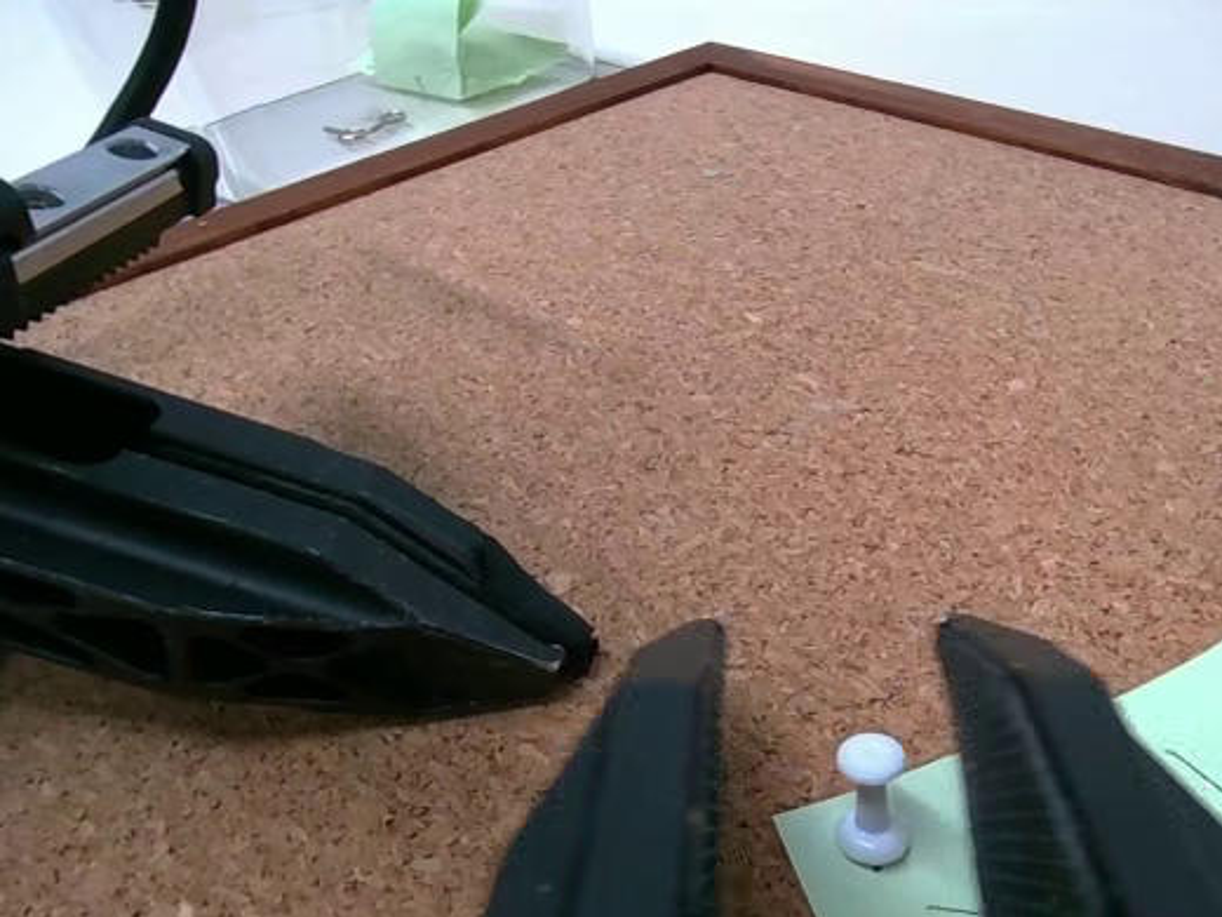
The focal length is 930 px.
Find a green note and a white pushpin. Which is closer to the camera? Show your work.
Green note: pixel (440, 48), depth ≈ 31.5 cm
White pushpin: pixel (870, 758), depth ≈ 9.1 cm
Depths: 9.1 < 31.5
Answer: white pushpin
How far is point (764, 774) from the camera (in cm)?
10.6
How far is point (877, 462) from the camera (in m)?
0.147
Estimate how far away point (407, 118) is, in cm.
30.5
